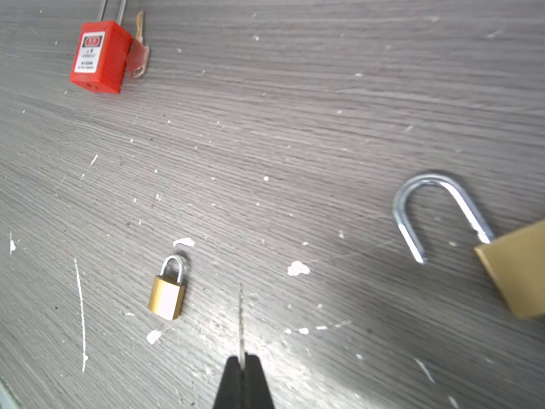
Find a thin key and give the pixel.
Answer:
(240,314)

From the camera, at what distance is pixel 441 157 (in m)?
0.14

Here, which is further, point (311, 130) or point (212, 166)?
point (212, 166)

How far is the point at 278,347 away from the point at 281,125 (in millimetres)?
113

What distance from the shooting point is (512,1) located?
136 millimetres

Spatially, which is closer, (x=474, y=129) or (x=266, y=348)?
(x=474, y=129)

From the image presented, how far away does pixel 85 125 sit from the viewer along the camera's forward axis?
0.23 meters

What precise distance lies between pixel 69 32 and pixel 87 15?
2.8cm

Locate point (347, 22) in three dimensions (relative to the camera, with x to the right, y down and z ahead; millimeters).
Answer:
(39, -91, 161)

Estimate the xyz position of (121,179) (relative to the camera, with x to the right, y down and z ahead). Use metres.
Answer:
(-0.116, -0.018, 0.212)

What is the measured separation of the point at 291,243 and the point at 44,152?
0.25 metres

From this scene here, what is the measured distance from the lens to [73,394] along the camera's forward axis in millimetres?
204

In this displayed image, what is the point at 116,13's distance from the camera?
237mm

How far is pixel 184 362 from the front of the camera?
0.17 m

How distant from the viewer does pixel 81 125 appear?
238 millimetres

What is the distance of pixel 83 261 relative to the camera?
21.7cm

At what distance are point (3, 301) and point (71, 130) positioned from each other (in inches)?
6.51

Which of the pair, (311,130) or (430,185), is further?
(311,130)
